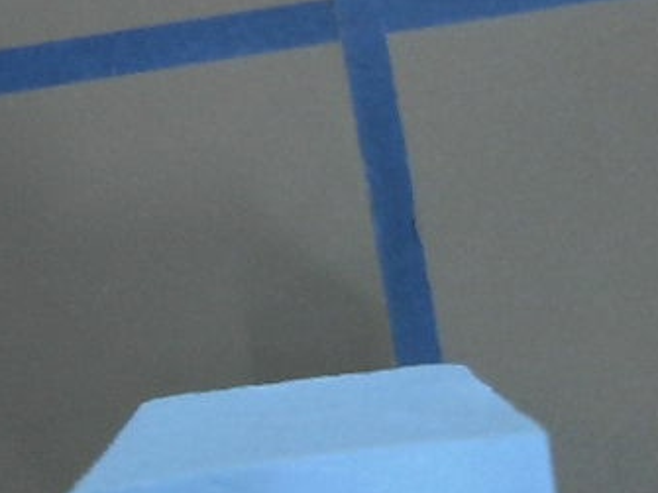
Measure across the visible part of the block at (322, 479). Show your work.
Real span ≈ 5.9 cm
Edges: (83, 479), (550, 479)
Apparent span = 550 - 83 = 467 px
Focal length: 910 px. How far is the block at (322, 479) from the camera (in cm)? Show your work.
Distance from the camera = focal length * real span / apparent span = 910 * 5.9 / 467 = 11.5 cm
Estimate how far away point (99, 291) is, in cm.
19.8
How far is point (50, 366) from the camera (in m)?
0.20
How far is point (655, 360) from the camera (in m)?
0.20
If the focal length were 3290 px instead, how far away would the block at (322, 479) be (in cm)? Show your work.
Distance from the camera = focal length * real span / apparent span = 3290 * 5.9 / 467 = 41.6 cm
